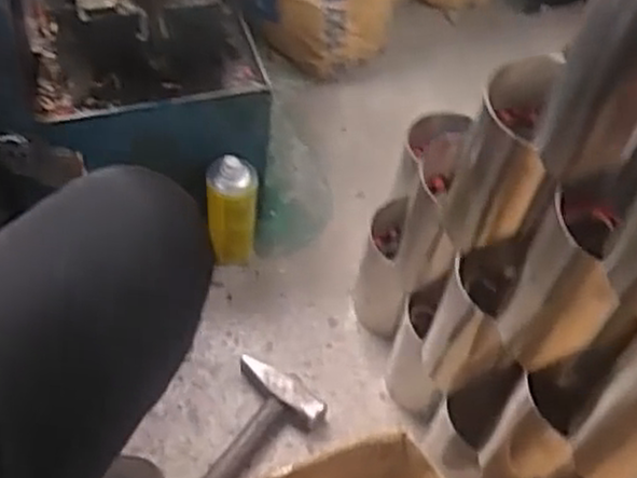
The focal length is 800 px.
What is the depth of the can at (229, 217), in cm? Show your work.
Endpoints: (232, 155), (232, 266)
True size ≈ 14.9 cm
Size in the image = 266 - 155 = 111 px
Depth = focal length · true size / size in the image = 800 · 14.9 / 111 = 107.4 cm
